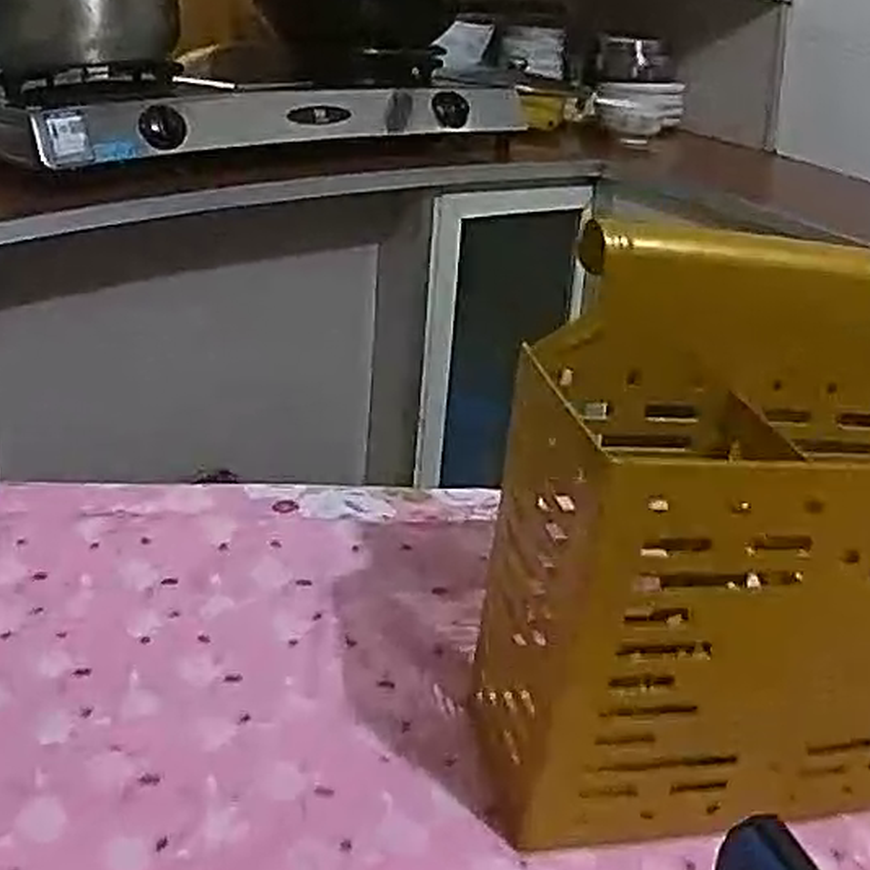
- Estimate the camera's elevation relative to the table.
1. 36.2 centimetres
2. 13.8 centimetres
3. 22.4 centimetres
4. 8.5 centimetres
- 3. 22.4 centimetres
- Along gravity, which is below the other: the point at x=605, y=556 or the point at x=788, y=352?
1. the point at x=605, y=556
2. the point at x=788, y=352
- 1. the point at x=605, y=556
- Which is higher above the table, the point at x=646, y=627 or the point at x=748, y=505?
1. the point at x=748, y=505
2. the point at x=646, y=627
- 1. the point at x=748, y=505
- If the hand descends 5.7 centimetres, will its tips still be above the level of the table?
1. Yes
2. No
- 1. Yes
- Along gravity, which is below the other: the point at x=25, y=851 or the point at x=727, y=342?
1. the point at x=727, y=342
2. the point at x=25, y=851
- 2. the point at x=25, y=851
